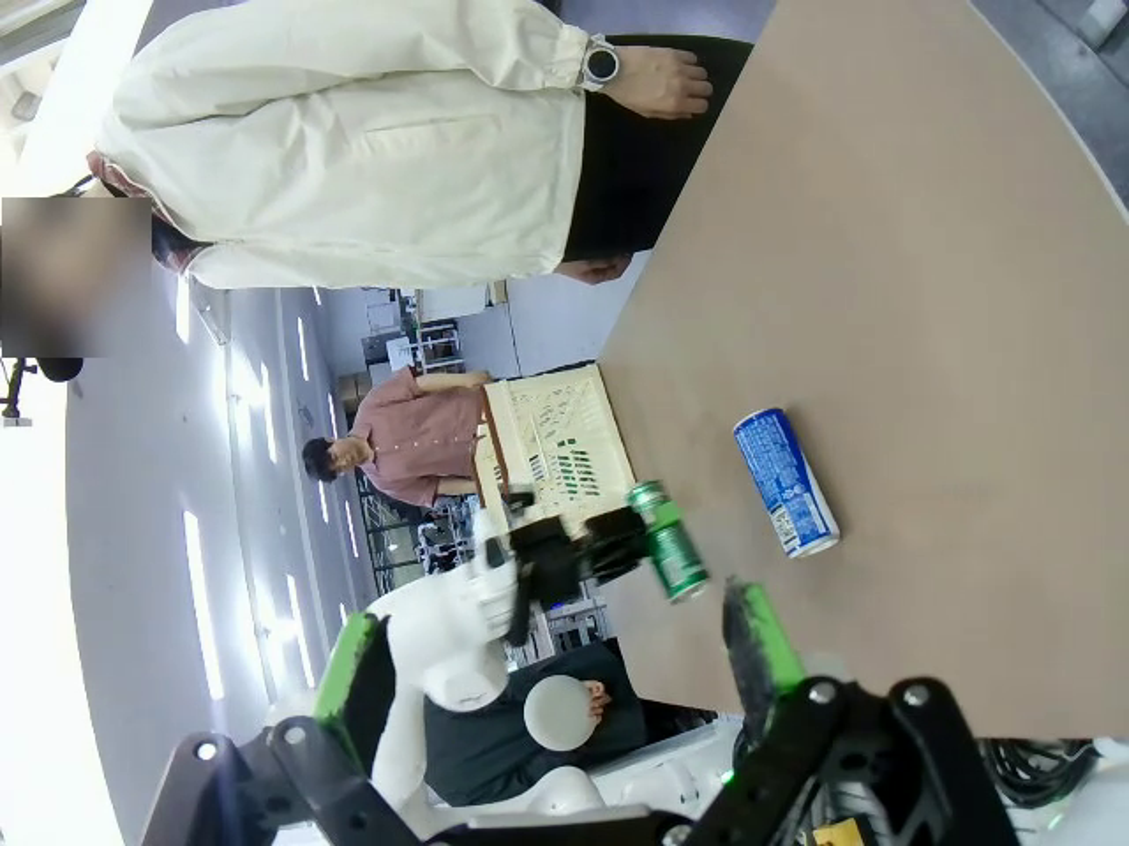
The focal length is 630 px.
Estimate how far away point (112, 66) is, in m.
2.459
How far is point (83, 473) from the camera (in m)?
2.148
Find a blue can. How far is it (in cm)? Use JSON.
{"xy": [784, 480], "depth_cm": 53.7}
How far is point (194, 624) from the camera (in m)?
2.850
